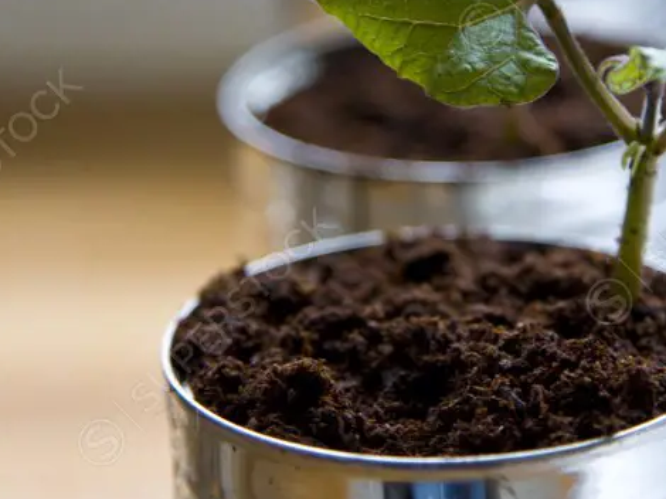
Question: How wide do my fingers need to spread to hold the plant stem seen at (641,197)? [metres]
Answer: 0.003 m

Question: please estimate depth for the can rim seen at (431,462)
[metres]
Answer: 0.307 m

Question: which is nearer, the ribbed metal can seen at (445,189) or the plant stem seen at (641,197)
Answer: the plant stem

